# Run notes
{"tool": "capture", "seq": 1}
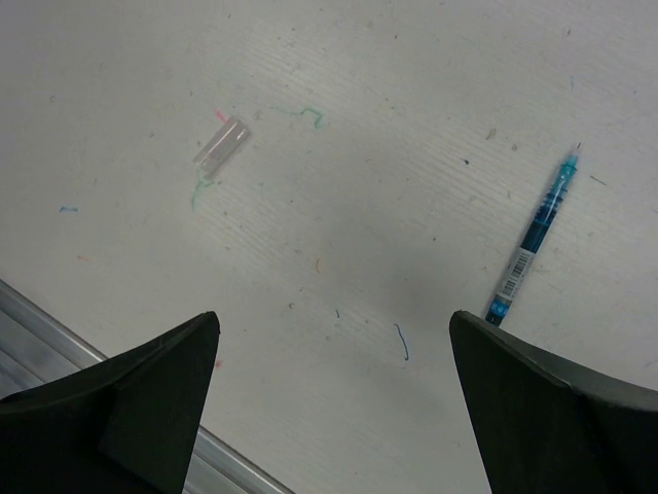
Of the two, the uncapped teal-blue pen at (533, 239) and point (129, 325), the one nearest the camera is the uncapped teal-blue pen at (533, 239).
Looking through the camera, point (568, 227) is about 22.5 centimetres away.
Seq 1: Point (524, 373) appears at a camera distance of 9.1 centimetres.
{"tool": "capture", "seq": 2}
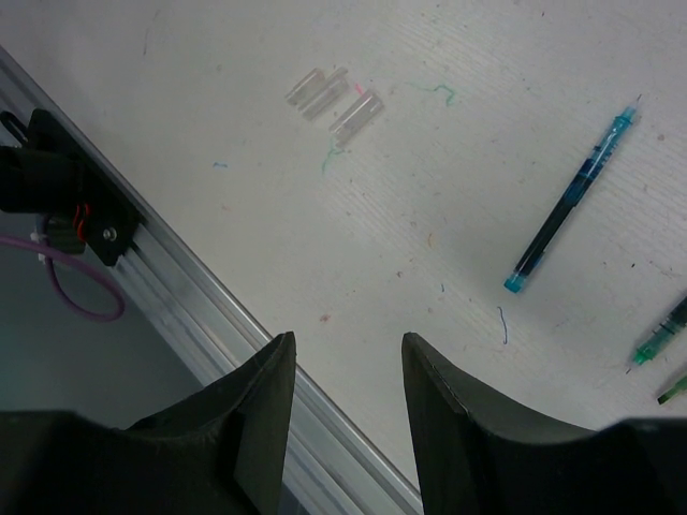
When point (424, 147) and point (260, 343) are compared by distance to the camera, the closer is point (424, 147).
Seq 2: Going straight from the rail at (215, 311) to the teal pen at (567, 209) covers 28.8 centimetres.
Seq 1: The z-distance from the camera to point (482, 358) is 11.7 centimetres.
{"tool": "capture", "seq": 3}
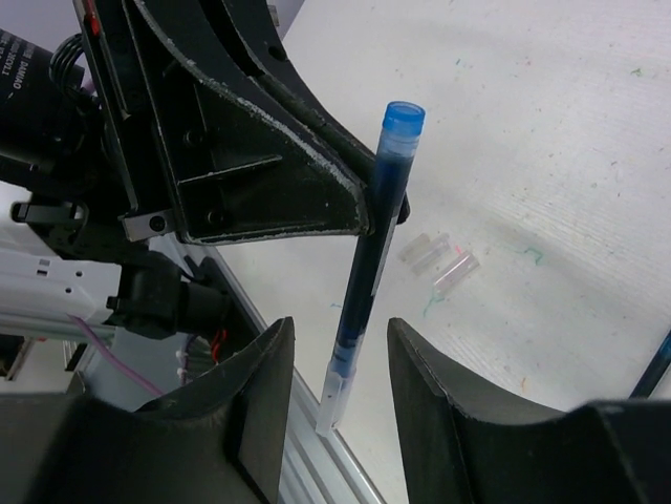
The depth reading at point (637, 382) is 24.3 centimetres.
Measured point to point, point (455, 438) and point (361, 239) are 6.7 centimetres apart.
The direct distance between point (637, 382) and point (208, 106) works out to 27.5 centimetres.
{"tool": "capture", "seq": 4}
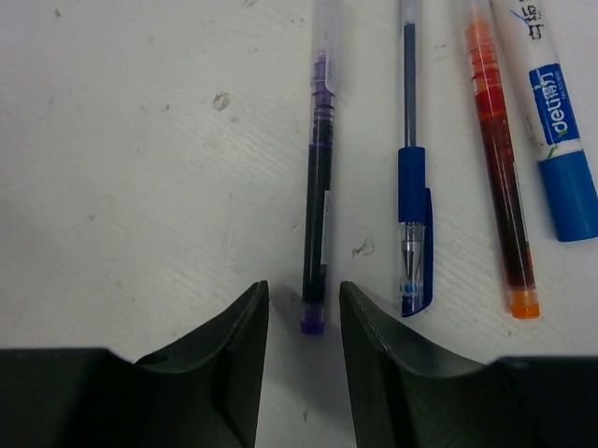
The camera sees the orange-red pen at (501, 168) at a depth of 13.4 centimetres.
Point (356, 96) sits 15.2 centimetres from the camera.
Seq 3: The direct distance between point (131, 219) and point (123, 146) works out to 2.8 centimetres.
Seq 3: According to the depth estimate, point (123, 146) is 15.2 centimetres from the camera.
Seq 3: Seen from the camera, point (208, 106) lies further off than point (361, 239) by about 2.5 centimetres.
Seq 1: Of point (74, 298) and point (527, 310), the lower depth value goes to point (527, 310).
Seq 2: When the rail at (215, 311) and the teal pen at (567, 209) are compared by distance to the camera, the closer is the teal pen.
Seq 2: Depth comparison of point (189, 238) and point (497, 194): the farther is point (189, 238).
